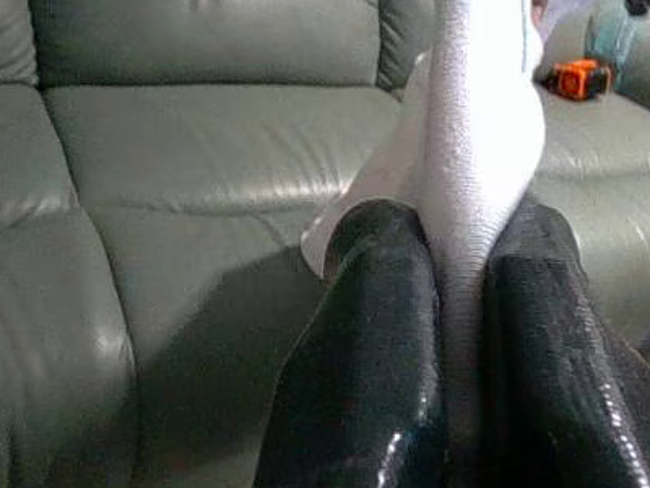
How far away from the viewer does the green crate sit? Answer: I can't spot any green crate.
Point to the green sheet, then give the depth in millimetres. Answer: This photo doesn't show any green sheet.
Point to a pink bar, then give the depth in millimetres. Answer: I can't tell, because I don't see any pink bar.
